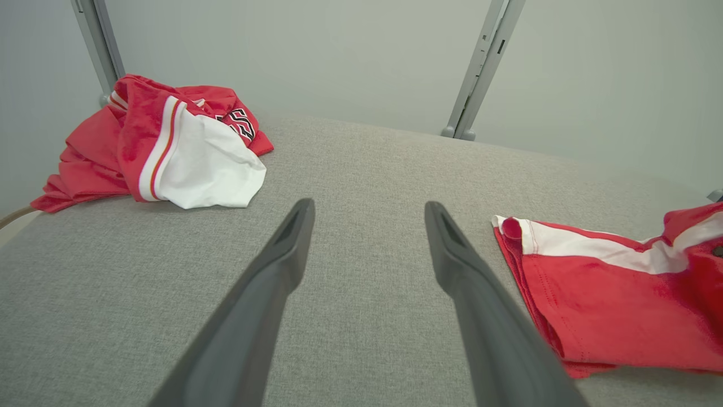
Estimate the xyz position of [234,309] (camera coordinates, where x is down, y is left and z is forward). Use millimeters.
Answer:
(27, 29, 63)

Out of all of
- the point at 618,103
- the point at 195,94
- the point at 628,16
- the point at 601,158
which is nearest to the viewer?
the point at 195,94

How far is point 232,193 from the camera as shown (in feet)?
0.932

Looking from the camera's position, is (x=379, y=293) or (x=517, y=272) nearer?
(x=379, y=293)

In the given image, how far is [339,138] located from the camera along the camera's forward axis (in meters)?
0.420

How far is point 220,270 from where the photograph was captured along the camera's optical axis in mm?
227

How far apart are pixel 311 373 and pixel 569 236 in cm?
27.9

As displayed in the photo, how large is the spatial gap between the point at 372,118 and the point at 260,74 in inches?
13.66

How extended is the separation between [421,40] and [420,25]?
38 millimetres

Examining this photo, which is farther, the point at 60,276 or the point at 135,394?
the point at 60,276

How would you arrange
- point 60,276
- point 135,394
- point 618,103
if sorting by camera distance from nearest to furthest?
point 135,394, point 60,276, point 618,103

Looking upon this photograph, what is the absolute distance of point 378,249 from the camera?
10.40 inches

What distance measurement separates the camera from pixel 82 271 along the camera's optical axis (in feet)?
0.692

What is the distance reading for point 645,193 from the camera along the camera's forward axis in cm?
45.2

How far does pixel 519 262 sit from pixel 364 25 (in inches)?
26.51

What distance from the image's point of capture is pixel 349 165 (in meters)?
0.362

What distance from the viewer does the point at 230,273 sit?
0.744ft

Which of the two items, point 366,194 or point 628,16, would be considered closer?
point 366,194

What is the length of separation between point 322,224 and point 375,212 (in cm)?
6.0

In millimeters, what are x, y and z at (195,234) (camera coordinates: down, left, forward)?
(37, 152, 250)

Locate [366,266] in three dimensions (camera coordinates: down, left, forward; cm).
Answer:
(6.6, -0.6, 24.9)

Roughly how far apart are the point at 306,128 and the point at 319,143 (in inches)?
2.14

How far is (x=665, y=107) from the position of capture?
0.784 metres
